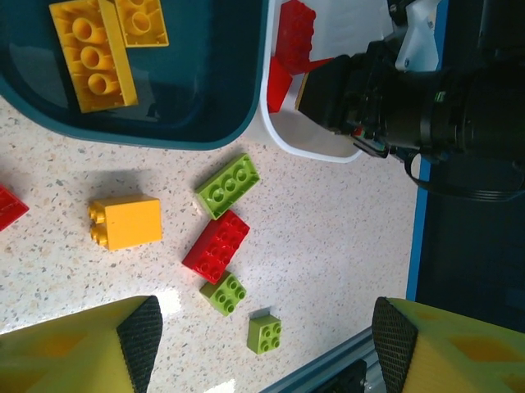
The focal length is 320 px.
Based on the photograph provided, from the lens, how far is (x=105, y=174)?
237 mm

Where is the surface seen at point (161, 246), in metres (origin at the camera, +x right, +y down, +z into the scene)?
(-0.086, 0.043, 0.274)

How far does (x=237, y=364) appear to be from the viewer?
349 millimetres

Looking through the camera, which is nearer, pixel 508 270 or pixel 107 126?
pixel 107 126

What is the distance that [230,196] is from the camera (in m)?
0.305

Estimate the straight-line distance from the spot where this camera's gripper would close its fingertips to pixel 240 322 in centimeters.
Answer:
27.4

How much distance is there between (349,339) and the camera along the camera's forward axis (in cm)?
50.2

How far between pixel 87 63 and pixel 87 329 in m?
0.187

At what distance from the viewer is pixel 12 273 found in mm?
207

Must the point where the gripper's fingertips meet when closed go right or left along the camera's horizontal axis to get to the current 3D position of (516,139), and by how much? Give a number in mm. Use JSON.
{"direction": "right", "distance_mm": 143}

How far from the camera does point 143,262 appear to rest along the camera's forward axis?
0.264 metres

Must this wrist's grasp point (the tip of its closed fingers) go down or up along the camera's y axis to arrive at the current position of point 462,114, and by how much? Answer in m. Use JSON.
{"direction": "up", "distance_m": 0.085}

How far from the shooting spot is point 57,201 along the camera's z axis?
21.8cm

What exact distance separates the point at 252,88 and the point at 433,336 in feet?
0.680

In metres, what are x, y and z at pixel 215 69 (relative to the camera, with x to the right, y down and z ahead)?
(-0.039, -0.106, 0.267)

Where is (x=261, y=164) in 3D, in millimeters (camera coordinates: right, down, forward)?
(-1, -34, 336)

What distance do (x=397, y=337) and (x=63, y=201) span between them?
22.6 centimetres

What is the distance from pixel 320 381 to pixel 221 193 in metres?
0.340

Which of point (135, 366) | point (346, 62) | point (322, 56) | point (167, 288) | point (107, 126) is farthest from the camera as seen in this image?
point (322, 56)

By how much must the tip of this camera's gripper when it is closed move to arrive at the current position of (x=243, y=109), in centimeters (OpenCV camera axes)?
(-1.5, -9.9, 14.5)

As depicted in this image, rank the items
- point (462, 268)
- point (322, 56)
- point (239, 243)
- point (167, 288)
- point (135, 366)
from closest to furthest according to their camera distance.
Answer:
point (135, 366)
point (167, 288)
point (239, 243)
point (322, 56)
point (462, 268)

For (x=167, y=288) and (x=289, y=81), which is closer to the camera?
(x=167, y=288)

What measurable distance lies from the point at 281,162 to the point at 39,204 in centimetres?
22.8

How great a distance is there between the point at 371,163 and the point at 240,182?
25.2 centimetres

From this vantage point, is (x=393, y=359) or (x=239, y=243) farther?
(x=239, y=243)

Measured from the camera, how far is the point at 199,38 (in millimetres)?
268

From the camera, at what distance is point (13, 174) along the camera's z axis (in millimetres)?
201
